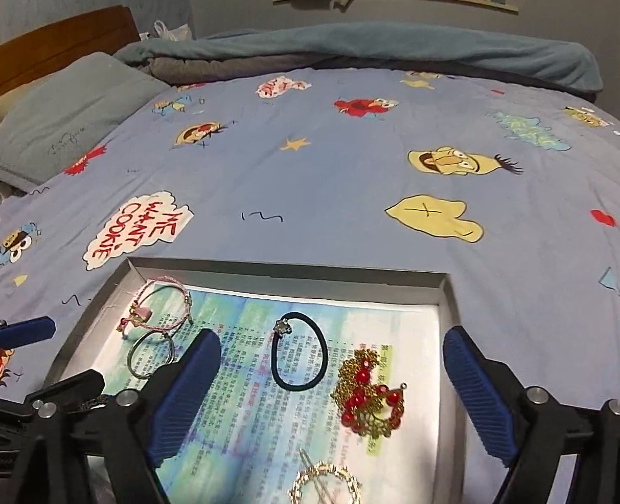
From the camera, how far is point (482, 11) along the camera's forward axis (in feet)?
4.363

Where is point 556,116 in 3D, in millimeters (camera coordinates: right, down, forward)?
(543, -302, 491)

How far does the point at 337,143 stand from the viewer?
460 millimetres

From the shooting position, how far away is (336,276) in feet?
0.735

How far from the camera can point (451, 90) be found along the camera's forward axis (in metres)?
0.641

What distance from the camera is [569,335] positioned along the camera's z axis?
0.172 m

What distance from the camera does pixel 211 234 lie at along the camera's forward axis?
0.331 meters

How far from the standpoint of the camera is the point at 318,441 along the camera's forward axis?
0.535 ft

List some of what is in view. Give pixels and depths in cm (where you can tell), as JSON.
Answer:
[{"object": "round gold hair clip", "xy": [326, 496], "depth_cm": 13.7}, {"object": "folded teal blanket", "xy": [384, 47], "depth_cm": 81.7}, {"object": "black hair tie", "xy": [297, 352]}, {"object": "grey pillow", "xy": [57, 118]}, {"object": "red-and-gold beaded ornament", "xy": [369, 396], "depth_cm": 17.8}]

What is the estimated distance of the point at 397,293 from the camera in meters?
0.218

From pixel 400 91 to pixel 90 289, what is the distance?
2.336ft

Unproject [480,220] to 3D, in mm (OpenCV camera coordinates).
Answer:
(171, -32, 284)

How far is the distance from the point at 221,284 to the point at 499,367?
22.6 centimetres

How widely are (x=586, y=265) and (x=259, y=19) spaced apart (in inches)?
90.78

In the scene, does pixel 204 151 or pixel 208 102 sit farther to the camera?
pixel 208 102

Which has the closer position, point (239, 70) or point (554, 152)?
point (554, 152)

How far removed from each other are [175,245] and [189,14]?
91.10 inches

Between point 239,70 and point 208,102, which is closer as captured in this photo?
point 208,102
